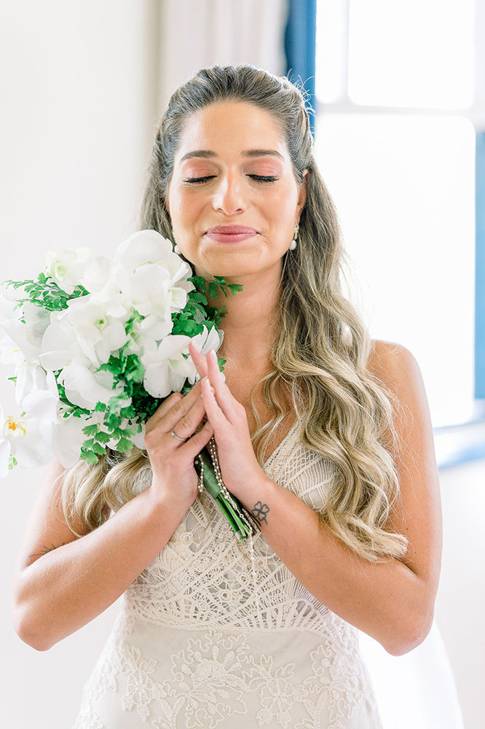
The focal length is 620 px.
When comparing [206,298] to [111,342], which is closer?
[111,342]

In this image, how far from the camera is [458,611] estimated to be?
2510mm

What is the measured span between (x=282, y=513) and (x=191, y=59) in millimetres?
1575

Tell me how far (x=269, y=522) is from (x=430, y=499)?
0.34m

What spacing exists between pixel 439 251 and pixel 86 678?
2.44 meters

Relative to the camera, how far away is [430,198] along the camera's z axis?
10.0 ft

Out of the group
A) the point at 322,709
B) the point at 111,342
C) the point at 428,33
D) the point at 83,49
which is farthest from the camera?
the point at 428,33

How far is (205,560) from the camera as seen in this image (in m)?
1.22

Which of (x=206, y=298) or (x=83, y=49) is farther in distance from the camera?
(x=83, y=49)

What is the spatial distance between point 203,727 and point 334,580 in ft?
1.28

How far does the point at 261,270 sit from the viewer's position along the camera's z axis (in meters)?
1.28

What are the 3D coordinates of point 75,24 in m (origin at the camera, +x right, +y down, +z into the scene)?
(-0.50, -1.01, 1.85)

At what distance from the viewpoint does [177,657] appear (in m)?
1.23

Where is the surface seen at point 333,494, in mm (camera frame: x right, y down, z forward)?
(180, 257, 1232)

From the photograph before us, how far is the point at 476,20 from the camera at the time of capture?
9.83ft

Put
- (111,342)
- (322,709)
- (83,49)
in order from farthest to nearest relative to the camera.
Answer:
(83,49)
(322,709)
(111,342)

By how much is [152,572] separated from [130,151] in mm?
1356

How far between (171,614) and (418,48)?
276cm

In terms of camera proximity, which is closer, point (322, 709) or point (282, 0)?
point (322, 709)

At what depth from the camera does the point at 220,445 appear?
1064 mm

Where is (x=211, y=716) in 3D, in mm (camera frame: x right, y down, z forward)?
(-59, 673, 1188)

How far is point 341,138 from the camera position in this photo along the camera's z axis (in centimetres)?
286

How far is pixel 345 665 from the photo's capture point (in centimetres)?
124
